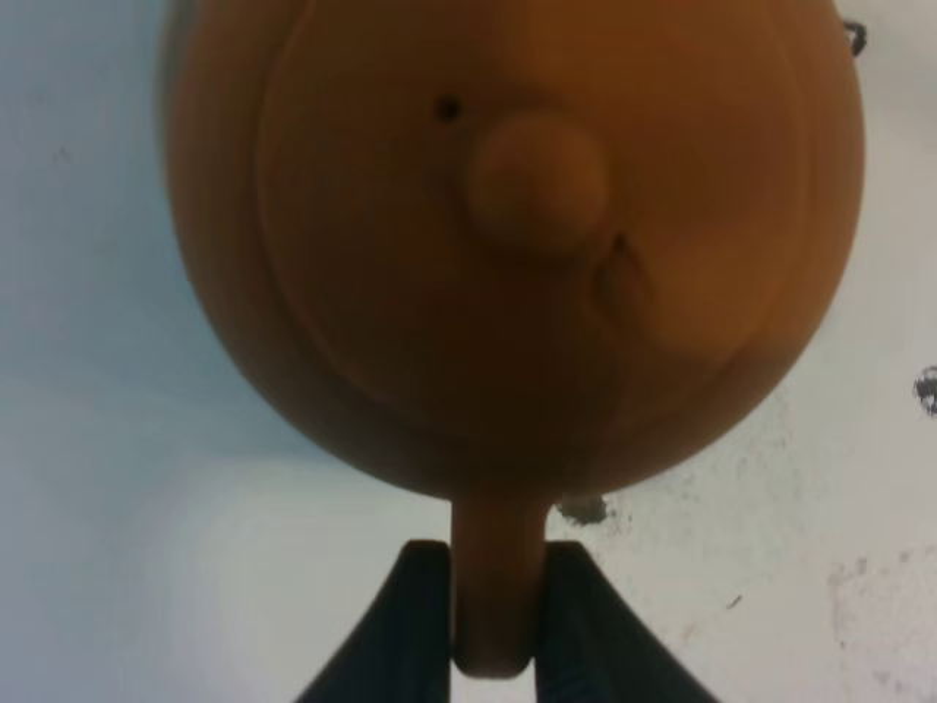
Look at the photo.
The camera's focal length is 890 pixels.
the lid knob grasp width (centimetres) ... 1.5
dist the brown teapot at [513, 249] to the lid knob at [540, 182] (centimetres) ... 0.8
